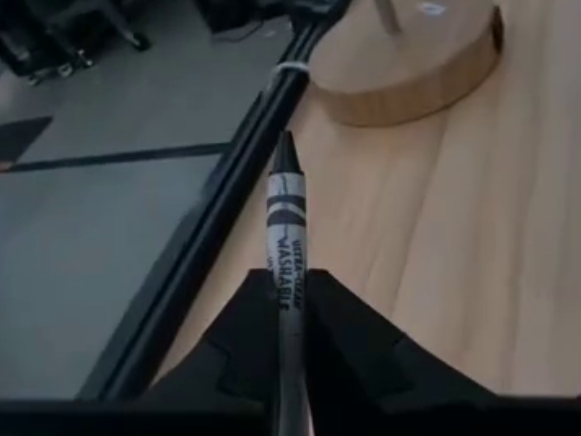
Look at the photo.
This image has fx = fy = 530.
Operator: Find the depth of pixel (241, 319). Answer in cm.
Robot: 8.1 cm
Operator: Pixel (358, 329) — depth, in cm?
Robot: 7.9 cm
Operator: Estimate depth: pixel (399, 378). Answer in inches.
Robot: 2.6 in
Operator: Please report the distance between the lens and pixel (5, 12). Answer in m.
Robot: 3.380 m
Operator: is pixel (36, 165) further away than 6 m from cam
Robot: no
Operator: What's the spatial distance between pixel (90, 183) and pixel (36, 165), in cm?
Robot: 65.5 cm
